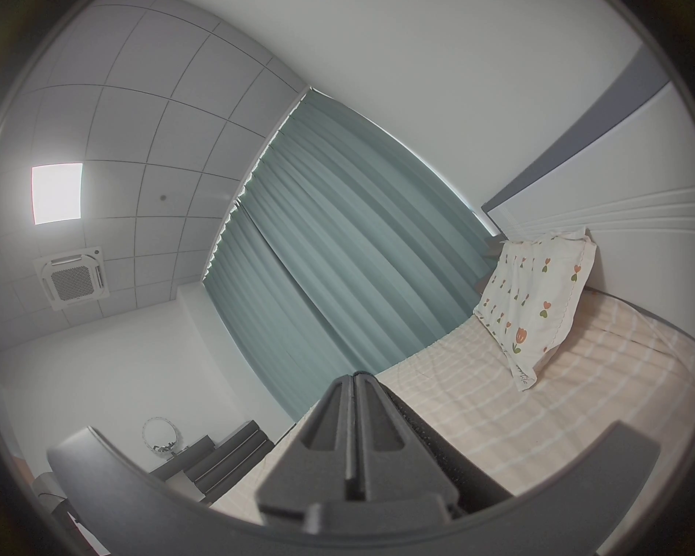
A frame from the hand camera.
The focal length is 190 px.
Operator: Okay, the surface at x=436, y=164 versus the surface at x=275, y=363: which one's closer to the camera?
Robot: The surface at x=436, y=164.
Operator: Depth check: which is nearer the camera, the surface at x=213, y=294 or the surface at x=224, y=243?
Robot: The surface at x=224, y=243 is closer.
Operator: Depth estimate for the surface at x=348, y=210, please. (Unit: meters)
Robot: About 1.58 meters from the camera.
